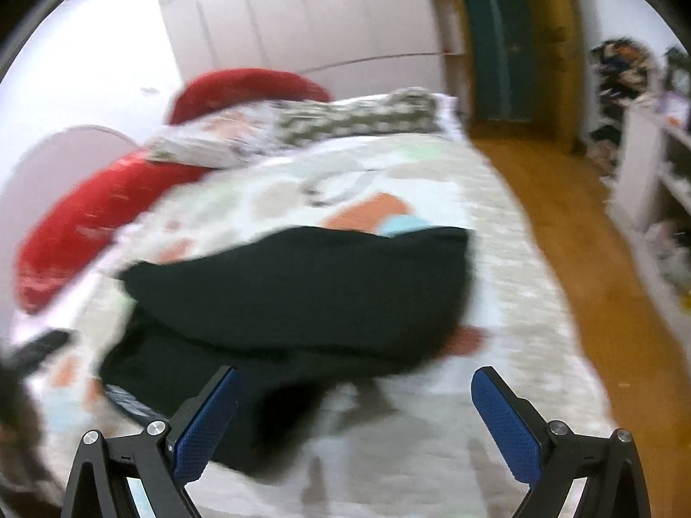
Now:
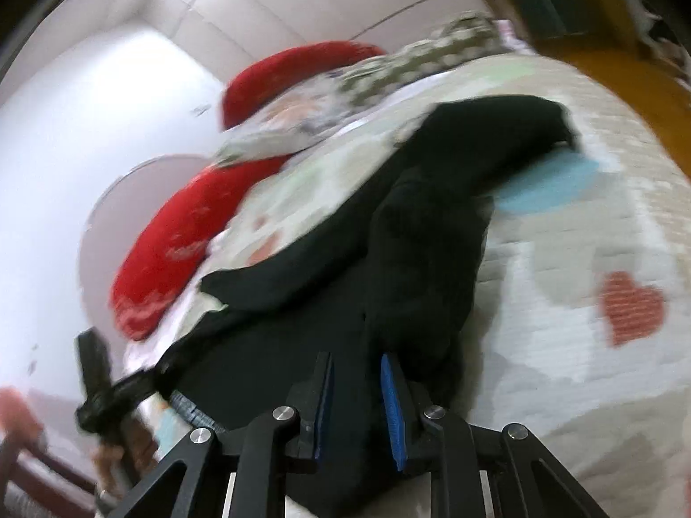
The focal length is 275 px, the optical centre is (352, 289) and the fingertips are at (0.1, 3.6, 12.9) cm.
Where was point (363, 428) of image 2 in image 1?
[258, 397]
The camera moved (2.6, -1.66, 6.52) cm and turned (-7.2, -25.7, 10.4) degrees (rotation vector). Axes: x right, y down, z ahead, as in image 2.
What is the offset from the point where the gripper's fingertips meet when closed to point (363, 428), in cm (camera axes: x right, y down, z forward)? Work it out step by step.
In image 1: (258, 397)
Lens distortion: noticeable, but triangulation still works here
With the camera's turn undone = (258, 397) rotated by (7.2, 25.7, -10.4) degrees = (402, 359)
Shift in y = 359 - 428 = -69 px
Pixels from centre = 359 - 289 = 70 px
Depth = (focal length · move down - pixels from centre · move ahead) / shift = (275 · (-1.66) - 70 · 6.52) / (-69) = (-456.5 - 456.4) / (-69) = -912.9 / (-69) = 13.2 cm
Right of the camera ≈ 0.6 cm
Down from the camera ≈ 7.3 cm
From the fingertips = (right, down, depth) - fingertips = (0.6, 7.3, 13.2) - (0.1, 3.6, 12.9) = (0.5, 3.7, 0.3) cm
Between the fingers? no
